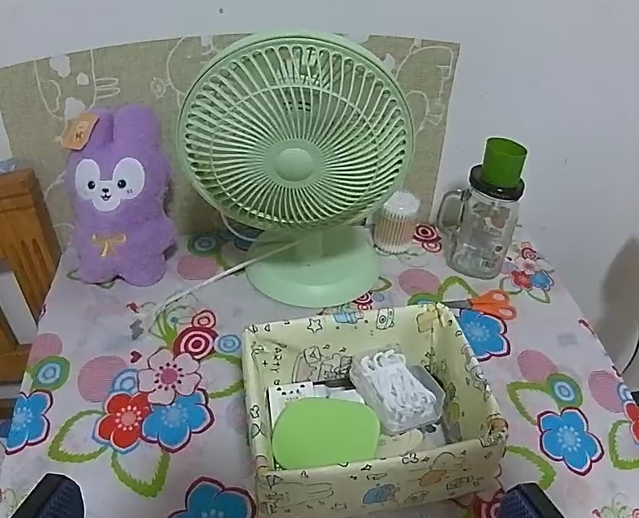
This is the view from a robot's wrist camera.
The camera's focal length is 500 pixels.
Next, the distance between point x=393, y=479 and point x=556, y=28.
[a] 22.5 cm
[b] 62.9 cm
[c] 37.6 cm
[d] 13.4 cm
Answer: [b] 62.9 cm
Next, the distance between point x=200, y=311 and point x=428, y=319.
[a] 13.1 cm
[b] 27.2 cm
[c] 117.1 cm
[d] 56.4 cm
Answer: [b] 27.2 cm
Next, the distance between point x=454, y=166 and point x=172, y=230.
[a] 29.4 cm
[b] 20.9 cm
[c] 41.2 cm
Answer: [c] 41.2 cm
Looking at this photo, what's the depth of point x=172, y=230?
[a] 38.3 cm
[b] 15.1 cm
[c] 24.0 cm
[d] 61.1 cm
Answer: [d] 61.1 cm
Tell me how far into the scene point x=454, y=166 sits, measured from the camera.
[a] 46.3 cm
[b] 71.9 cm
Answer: [b] 71.9 cm
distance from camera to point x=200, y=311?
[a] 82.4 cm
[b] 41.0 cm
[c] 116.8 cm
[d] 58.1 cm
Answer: [d] 58.1 cm
